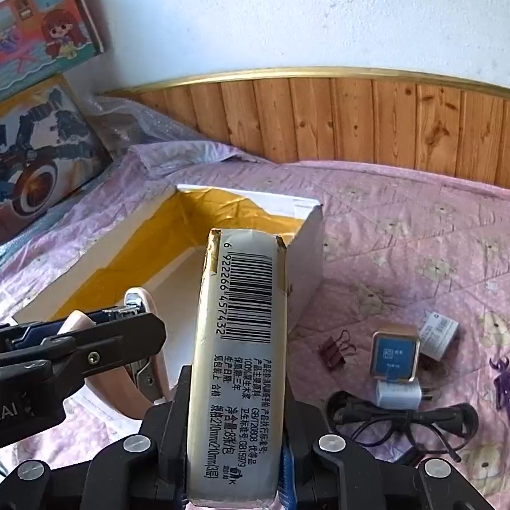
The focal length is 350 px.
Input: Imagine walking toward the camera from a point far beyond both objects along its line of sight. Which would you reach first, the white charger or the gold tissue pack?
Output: The white charger.
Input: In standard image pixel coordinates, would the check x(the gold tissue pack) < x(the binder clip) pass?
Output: Yes.
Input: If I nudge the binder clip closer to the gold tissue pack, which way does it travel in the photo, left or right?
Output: Left.
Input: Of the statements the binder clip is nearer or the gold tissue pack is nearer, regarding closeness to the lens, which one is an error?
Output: The binder clip is nearer.
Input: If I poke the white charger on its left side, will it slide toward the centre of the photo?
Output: No.
